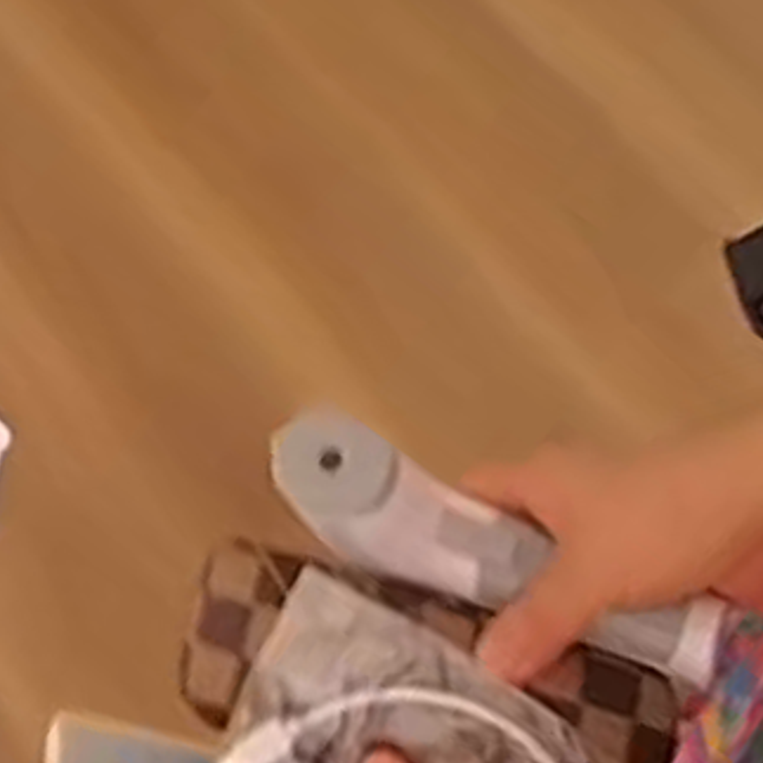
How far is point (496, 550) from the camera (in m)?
0.457
